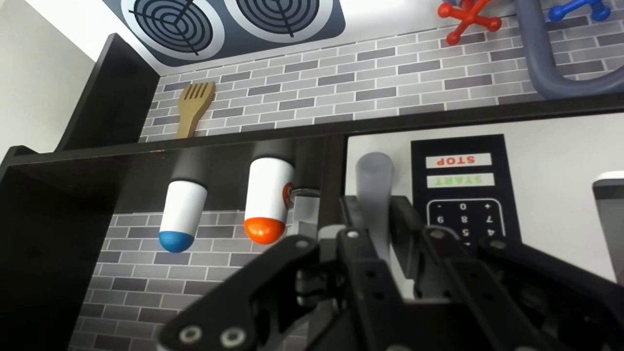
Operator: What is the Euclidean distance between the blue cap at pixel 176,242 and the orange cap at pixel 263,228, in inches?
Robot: 3.8 in
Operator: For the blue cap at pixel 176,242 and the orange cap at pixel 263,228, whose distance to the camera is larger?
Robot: The blue cap
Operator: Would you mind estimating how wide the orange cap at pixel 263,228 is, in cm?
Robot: 2.5 cm
